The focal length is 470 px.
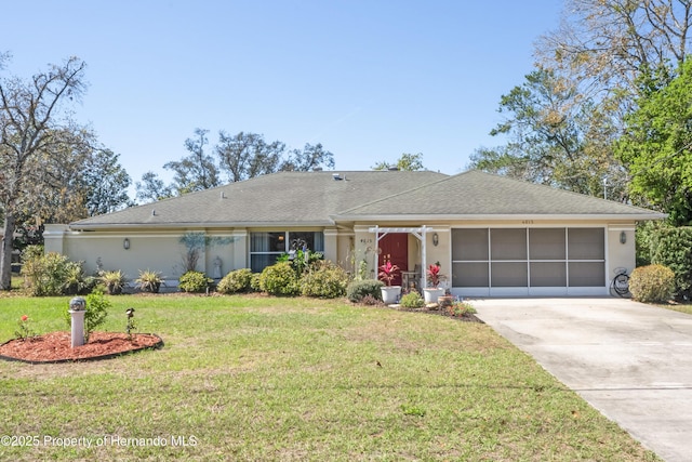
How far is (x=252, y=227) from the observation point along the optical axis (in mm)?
17250

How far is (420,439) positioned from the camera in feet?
13.9

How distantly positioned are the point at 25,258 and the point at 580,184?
29.7 m

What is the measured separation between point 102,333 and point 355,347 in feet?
14.9

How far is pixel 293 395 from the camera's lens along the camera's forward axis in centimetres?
533

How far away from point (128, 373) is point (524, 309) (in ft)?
30.8

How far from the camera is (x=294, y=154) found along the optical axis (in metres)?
46.3

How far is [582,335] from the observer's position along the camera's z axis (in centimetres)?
888

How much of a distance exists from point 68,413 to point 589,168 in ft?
92.7

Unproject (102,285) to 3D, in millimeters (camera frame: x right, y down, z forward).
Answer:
(-8404, 1863, 16328)

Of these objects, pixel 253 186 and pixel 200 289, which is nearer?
pixel 200 289

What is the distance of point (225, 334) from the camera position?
8828 millimetres

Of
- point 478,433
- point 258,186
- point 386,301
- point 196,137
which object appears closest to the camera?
point 478,433

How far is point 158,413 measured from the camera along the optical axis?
4.83 metres

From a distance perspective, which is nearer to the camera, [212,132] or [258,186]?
[258,186]

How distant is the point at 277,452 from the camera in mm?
3998

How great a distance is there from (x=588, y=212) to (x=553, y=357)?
8.42 metres

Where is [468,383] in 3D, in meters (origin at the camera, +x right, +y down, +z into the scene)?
(1.51, 1.87, 5.81)

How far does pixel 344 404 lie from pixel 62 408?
296 cm

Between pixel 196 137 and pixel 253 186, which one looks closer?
pixel 253 186

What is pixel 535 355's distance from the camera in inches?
291

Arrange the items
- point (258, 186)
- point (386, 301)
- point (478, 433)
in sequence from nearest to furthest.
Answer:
point (478, 433)
point (386, 301)
point (258, 186)

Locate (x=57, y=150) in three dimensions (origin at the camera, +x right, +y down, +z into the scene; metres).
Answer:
(-12.66, -3.52, 20.81)
